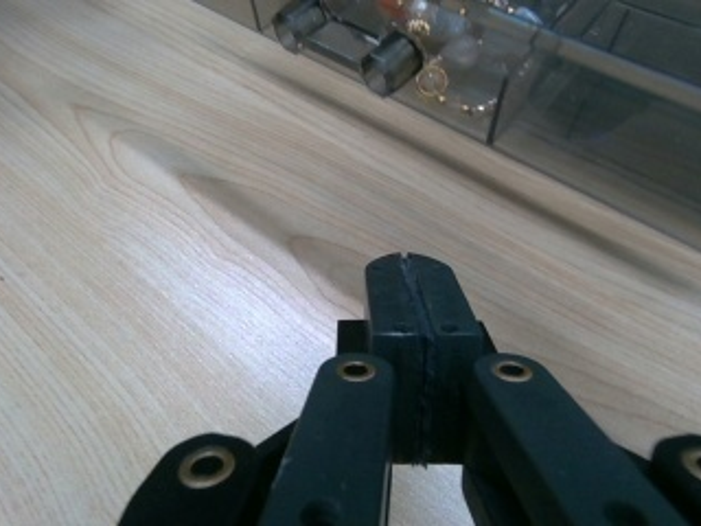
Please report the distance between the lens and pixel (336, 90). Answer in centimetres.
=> Somewhere near 21.6 centimetres.
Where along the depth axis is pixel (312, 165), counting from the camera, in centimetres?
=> I'd say 19.2 centimetres.
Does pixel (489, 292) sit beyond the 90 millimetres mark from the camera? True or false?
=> True
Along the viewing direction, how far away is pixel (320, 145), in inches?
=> It's about 7.8 inches away.
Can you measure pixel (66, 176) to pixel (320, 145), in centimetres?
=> About 10.3 centimetres, straight-line.
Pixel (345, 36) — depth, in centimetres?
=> The depth is 10.3 centimetres.
